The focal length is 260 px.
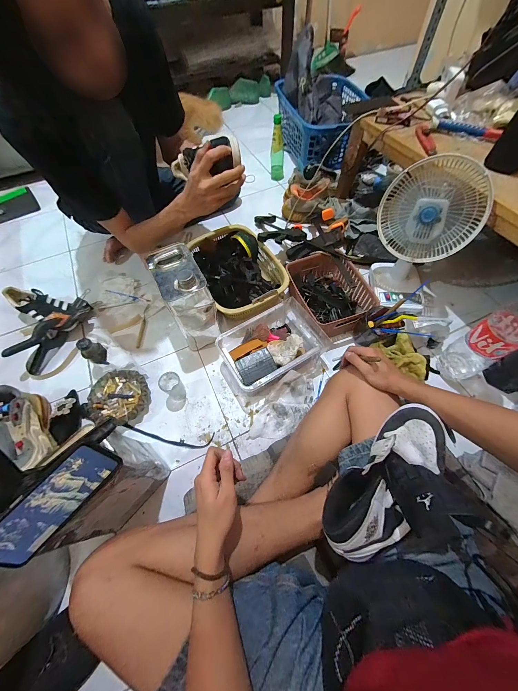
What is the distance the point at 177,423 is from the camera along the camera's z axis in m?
0.659

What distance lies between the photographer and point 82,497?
370mm

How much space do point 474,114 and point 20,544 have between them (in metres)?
1.299

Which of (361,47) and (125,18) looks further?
(361,47)

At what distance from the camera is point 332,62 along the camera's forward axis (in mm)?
1594

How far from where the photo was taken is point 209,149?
485mm

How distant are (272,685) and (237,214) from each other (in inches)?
47.34

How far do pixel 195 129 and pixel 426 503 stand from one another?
1.458 meters

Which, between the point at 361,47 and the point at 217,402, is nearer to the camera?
the point at 217,402

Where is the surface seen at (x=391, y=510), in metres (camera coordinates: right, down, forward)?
(0.202, 0.250, 0.391)

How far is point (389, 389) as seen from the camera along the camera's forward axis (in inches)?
20.01

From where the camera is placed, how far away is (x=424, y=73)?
45.34 inches

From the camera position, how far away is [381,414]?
515 millimetres

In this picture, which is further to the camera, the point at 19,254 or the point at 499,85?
the point at 19,254

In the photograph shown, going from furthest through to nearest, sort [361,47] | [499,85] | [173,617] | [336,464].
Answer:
[361,47]
[499,85]
[336,464]
[173,617]

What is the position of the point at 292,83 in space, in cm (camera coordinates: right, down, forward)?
(14.4, -113.7, 111.7)

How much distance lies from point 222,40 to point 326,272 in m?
1.729

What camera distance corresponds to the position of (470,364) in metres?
0.662

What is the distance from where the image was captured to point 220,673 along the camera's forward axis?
295mm

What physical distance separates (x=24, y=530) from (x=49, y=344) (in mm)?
580

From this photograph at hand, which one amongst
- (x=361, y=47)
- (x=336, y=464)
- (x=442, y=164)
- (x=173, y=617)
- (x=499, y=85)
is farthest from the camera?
(x=361, y=47)

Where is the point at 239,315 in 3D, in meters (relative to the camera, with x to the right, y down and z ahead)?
(-0.060, -0.094, 0.799)

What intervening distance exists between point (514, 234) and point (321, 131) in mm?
810
